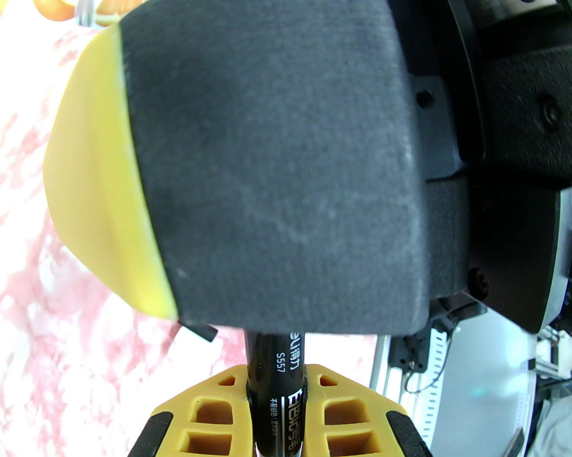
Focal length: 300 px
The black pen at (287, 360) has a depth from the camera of 2.6 in.
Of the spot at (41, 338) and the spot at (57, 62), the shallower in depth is the spot at (41, 338).
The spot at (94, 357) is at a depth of 8.5 in.
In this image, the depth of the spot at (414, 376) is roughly 13.1 in.
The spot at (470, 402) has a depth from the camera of 13.7 in.
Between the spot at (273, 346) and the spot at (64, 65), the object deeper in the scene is the spot at (64, 65).
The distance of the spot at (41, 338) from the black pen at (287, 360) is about 10.6 in.
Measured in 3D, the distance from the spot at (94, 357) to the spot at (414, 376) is 14.8 in.
